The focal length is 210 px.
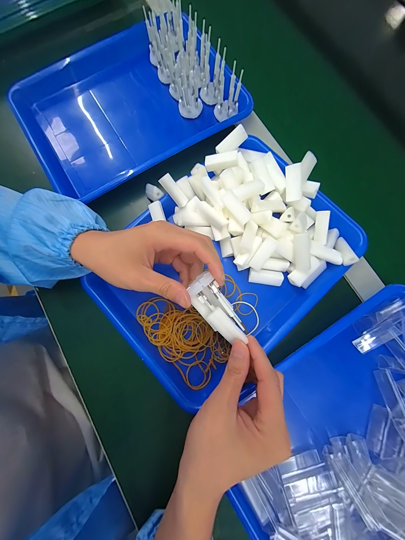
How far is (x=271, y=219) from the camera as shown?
0.281 metres

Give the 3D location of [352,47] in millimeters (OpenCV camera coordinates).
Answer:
(890, -1318, 1265)

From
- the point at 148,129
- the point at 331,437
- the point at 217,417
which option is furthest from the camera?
the point at 148,129

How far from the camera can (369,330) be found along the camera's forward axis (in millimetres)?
278

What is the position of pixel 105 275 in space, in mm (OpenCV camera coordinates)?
(-102, 5, 224)

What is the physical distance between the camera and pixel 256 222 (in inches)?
11.18

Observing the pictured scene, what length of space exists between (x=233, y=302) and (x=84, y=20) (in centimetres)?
58.8

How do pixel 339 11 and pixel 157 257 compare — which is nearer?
pixel 157 257

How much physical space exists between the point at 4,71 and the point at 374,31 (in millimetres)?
1779

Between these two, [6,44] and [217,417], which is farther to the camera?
[6,44]

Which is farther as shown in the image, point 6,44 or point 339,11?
point 339,11

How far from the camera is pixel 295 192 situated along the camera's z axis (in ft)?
0.925

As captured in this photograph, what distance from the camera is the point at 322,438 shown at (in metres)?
0.268

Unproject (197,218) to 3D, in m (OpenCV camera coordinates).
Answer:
(-0.006, -0.071, 0.296)

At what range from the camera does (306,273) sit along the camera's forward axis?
0.914ft

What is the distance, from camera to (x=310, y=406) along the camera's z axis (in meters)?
0.283

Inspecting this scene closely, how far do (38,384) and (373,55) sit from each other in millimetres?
2122

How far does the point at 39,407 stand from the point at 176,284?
286 millimetres

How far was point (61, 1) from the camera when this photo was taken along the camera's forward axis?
0.382 metres

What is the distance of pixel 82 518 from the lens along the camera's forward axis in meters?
0.211

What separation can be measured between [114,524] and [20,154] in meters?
0.600

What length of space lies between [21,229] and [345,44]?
196.1cm

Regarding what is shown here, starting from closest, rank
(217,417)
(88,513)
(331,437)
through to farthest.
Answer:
(217,417)
(88,513)
(331,437)
